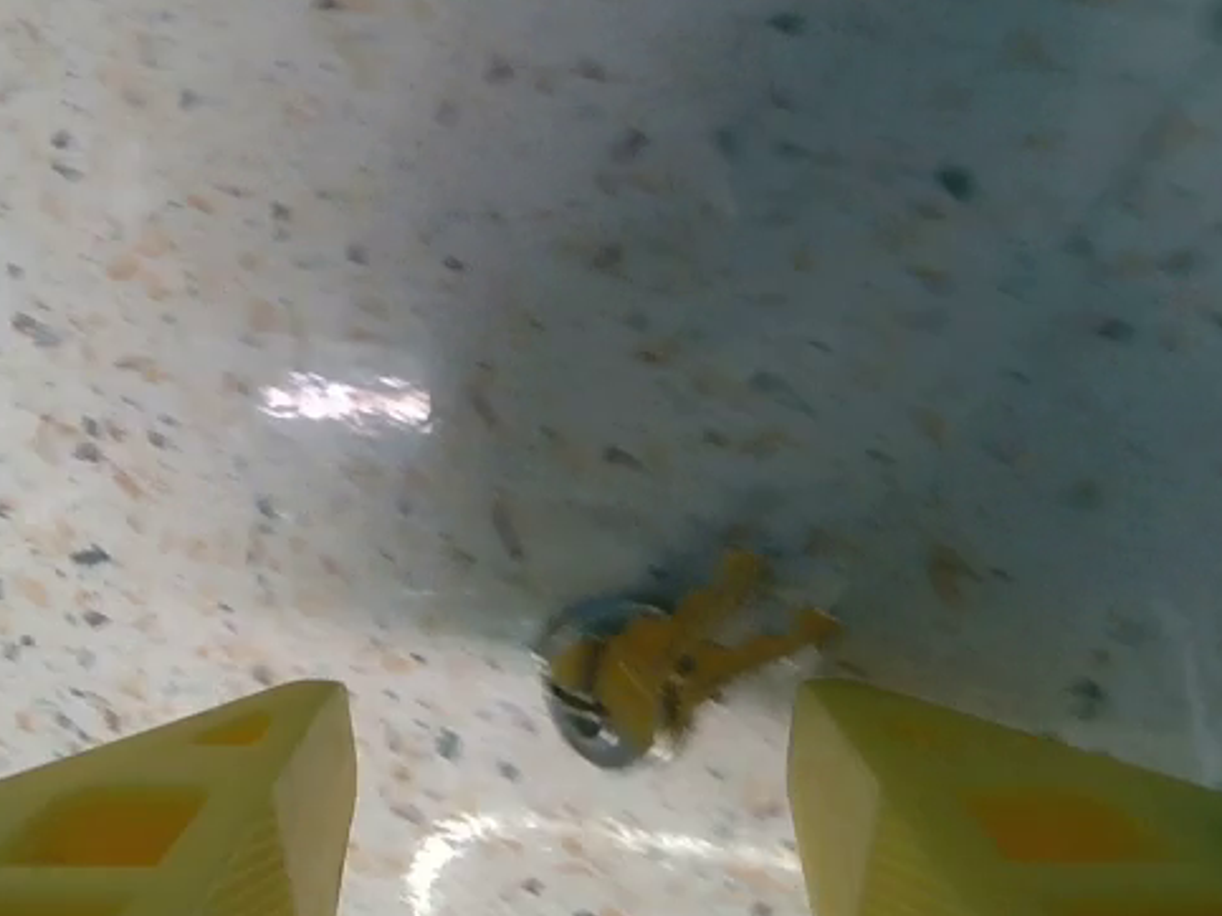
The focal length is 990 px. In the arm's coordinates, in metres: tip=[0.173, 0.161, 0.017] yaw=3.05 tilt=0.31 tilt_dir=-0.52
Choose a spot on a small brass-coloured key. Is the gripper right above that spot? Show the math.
Small brass-coloured key: at (674, 651)
Where the gripper would land: (588, 687)
Error right in the image ≈ 0.009 m
Error up in the image ≈ 0.005 m
Image right, in the arm's axes = (cos(yaw), sin(yaw)) = (cos(3.05), sin(3.05)) = (-0.996, 0.091)
Image up, in the arm's axes = (-sin(yaw), cos(yaw)) = (-0.091, -0.996)
Move = error right × image right + error up × image up = 0.009 × (-0.996, 0.091) + 0.005 × (-0.091, -0.996) = (-0.009, -0.004) m
Goal = tip + move = (0.173, 0.161) + (-0.009, -0.004) = (0.164, 0.157) m
Distance to move = √((-0.009)² + (-0.004)²) = 0.010 m
Lined up (within 0.02 m)? 0.010 < 0.02, so yes
